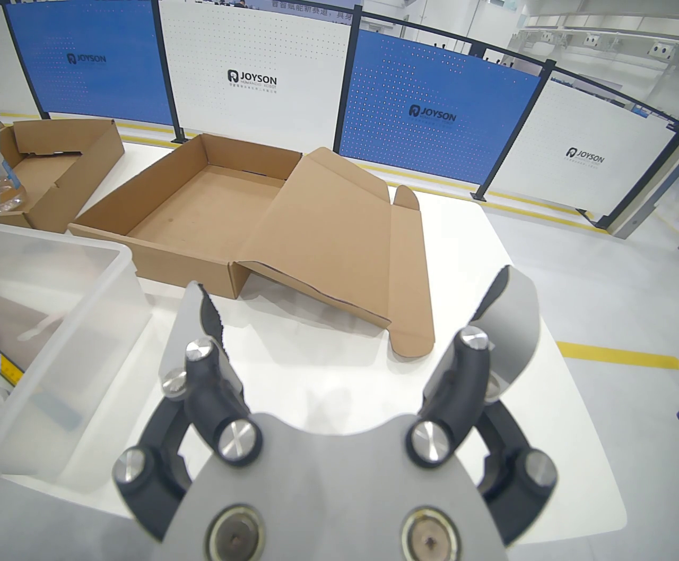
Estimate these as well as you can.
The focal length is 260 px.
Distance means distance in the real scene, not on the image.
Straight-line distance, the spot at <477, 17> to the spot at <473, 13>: 5 cm.
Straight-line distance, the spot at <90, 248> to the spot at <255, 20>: 235 cm.
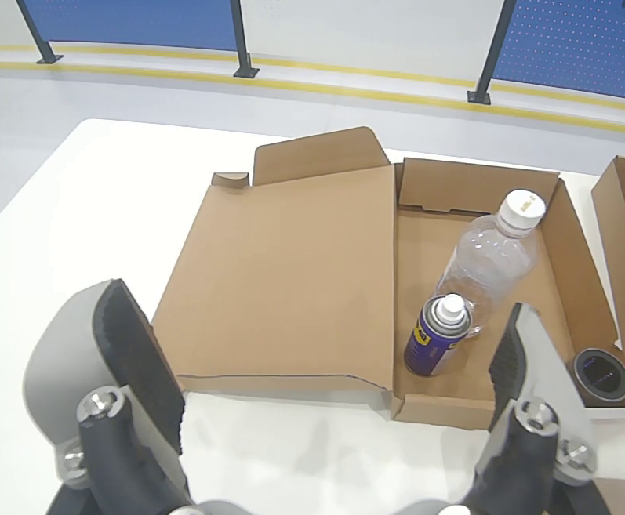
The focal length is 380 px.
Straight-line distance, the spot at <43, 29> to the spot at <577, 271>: 349 cm.
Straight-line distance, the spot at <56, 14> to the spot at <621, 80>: 355 cm.
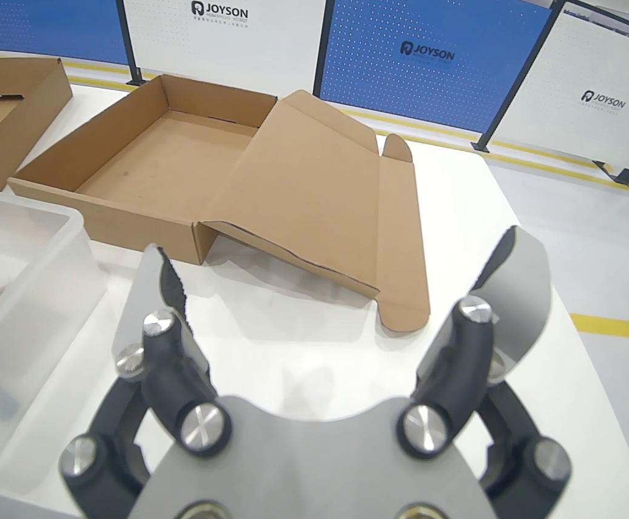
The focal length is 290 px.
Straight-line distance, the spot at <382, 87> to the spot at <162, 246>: 237 cm.
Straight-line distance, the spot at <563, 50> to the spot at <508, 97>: 43 cm.
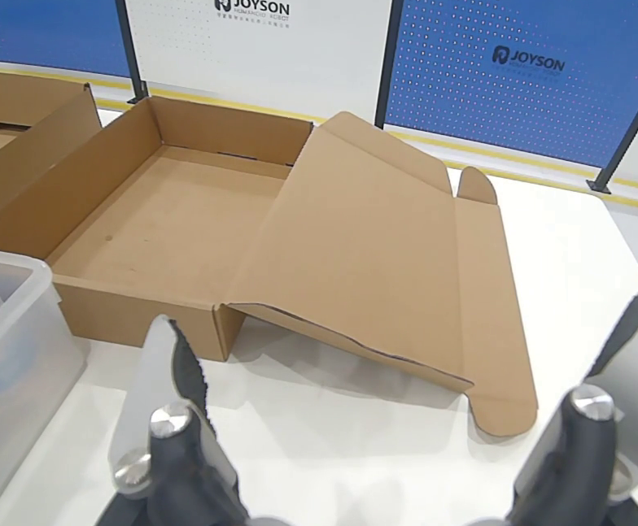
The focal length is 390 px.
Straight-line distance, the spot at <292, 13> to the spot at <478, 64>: 104 cm.
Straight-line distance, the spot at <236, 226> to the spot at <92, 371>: 20 cm.
